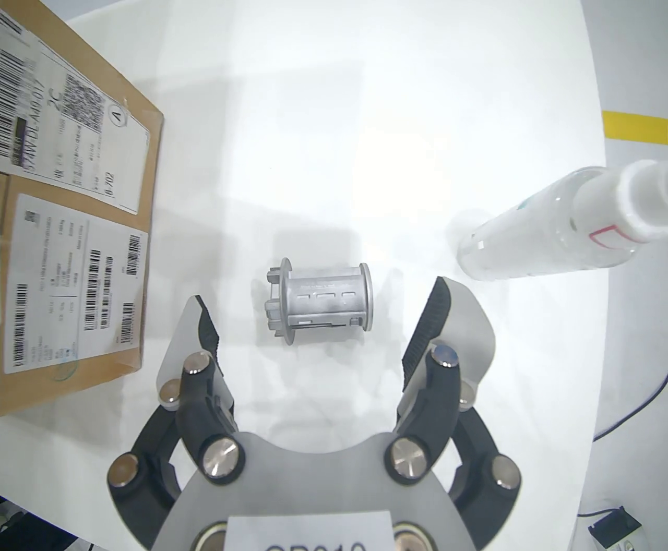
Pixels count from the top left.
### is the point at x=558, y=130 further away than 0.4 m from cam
No.

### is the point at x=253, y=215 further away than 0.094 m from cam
Yes.

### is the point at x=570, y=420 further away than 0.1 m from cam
Yes.

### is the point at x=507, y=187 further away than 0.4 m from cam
No.

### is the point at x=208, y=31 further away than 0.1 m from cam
Yes.

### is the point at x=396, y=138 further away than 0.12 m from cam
Yes.

